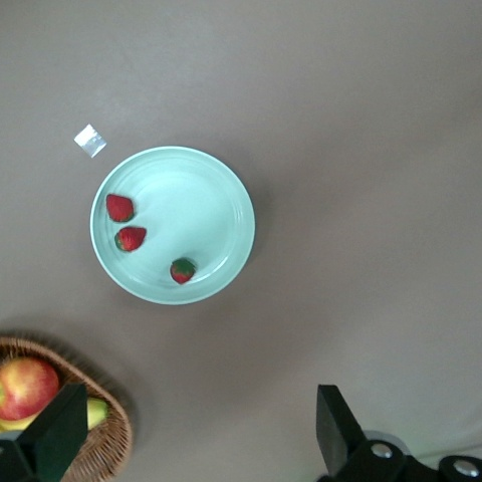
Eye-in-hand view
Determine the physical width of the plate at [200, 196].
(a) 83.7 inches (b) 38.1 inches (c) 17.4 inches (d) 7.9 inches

(d)

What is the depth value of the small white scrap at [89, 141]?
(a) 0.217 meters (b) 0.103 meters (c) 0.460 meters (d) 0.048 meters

(c)

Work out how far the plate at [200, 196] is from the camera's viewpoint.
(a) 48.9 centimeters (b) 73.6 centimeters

(a)

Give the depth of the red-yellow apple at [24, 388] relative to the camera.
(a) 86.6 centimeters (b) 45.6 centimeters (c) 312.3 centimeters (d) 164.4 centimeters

(b)

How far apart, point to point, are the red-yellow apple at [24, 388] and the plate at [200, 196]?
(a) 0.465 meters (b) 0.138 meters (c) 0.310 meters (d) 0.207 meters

(c)

